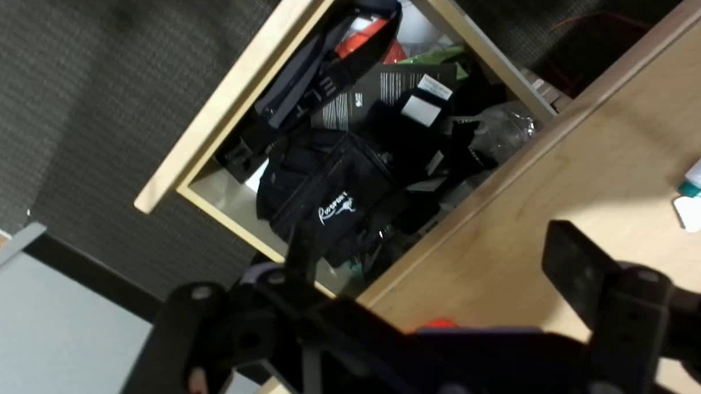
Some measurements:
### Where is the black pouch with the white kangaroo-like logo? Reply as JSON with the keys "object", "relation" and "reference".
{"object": "black pouch with white logo", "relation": "in", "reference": "open drawer"}

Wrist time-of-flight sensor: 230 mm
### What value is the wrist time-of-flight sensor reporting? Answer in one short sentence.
The wrist time-of-flight sensor reports 230 mm.

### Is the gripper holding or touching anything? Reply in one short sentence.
The gripper doesn't appear to be holding anything.

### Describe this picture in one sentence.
An open wooden drawer full of mostly black items is seen from above, beside a light wooden surface and over a dark grey floor, with a black gripper in the foreground.

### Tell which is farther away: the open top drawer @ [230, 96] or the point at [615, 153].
The open top drawer @ [230, 96]

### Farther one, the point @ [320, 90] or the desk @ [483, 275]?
The point @ [320, 90]

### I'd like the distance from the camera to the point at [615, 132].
286 mm

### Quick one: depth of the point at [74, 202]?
1241 mm

